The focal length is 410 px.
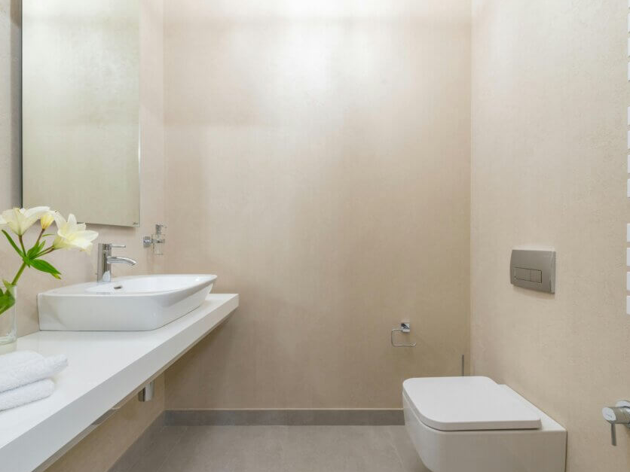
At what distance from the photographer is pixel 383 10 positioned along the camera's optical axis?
7.40ft

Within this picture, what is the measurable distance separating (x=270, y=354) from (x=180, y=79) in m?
1.61

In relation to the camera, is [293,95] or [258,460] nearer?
[258,460]

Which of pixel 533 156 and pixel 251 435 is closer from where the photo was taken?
pixel 533 156

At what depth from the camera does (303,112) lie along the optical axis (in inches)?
88.5

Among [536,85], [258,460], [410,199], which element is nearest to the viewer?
[536,85]

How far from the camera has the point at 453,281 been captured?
7.29 feet

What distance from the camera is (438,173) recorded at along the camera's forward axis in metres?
2.24

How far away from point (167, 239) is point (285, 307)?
2.48ft

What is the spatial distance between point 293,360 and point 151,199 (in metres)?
1.15

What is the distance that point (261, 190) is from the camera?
2.24m

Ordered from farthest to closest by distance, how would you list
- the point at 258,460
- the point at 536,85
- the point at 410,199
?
the point at 410,199, the point at 258,460, the point at 536,85

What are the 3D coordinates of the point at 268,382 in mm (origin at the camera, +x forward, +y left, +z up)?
(2234, 257, -812)

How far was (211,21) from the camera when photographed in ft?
7.45

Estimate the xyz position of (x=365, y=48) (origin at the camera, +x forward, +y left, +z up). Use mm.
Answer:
(2250, -276, 1031)

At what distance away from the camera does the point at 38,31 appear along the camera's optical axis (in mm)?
1334

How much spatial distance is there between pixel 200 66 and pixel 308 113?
653 millimetres

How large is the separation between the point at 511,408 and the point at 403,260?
3.13 ft

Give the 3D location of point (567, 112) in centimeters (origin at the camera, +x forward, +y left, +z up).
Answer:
(139, -86, 42)

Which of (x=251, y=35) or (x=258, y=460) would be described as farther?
(x=251, y=35)

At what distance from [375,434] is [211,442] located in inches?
33.3

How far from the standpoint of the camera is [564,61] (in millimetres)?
1410

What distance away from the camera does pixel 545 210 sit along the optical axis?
1.51 metres
